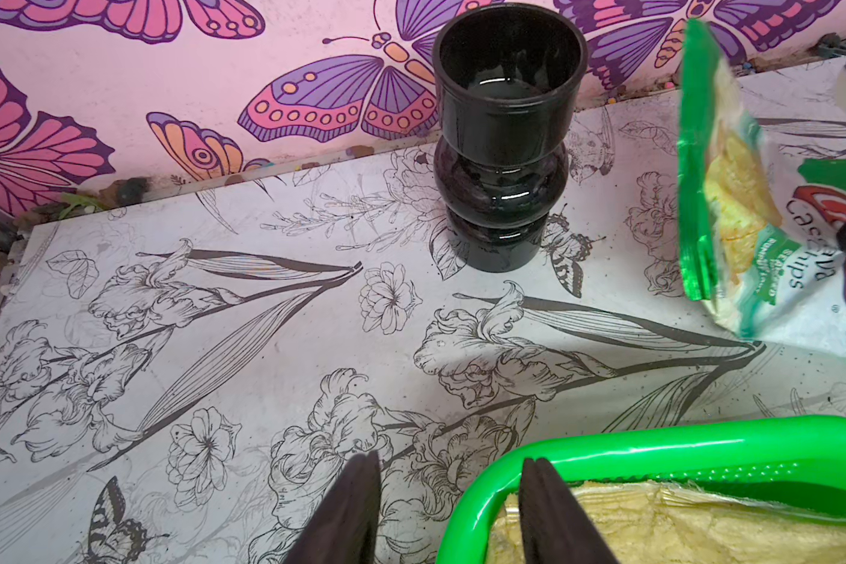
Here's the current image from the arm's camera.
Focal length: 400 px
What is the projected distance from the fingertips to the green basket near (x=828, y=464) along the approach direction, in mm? 74 mm
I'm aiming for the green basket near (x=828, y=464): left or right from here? right
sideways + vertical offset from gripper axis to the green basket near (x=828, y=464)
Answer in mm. right: 192 mm; down: 96 mm
